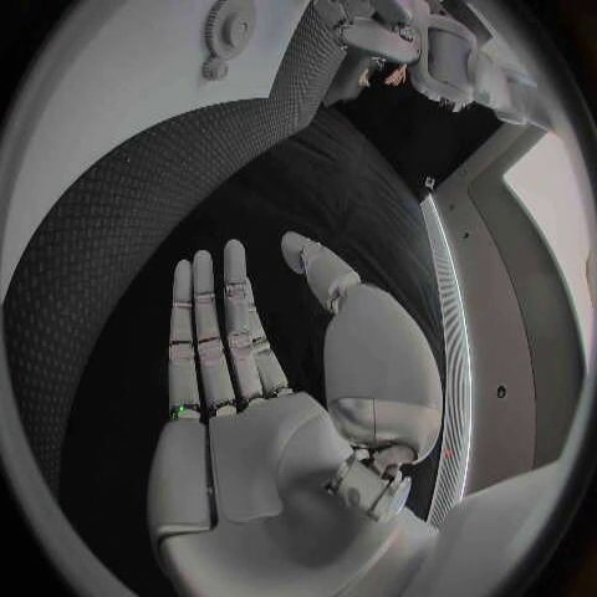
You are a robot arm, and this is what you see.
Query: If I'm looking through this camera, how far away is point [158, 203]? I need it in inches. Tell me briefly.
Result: From the lens, point [158, 203] is about 6 inches away.
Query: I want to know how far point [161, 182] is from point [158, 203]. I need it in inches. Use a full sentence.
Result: Point [158, 203] lies at a distance from point [161, 182] of about 1 inch.
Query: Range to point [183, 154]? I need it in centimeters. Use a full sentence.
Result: From where the picture was taken, point [183, 154] is about 14 centimeters away.
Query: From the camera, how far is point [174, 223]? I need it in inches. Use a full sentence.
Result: Seen from the camera, point [174, 223] lies at a depth of 8 inches.
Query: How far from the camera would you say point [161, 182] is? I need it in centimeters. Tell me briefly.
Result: Along the camera's viewing axis, point [161, 182] is 14 centimeters out.
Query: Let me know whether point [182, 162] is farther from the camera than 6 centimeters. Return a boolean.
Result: True
